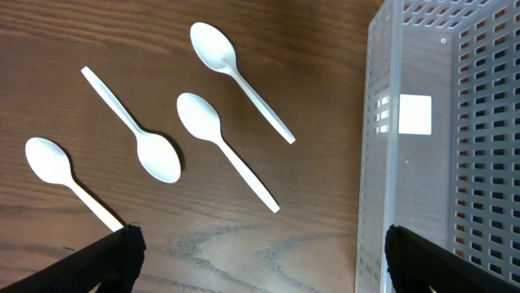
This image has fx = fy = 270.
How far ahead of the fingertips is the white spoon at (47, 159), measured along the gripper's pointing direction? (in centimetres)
The white spoon at (47, 159): 18.2 cm.
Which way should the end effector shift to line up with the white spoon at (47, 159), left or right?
The answer is left.
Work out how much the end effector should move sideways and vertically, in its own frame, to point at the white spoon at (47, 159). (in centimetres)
Shift 23.7 cm left and 6.7 cm down.
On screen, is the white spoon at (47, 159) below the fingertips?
No.
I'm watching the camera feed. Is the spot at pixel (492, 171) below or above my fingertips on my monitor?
The spot at pixel (492, 171) appears above the fingertips in the picture.
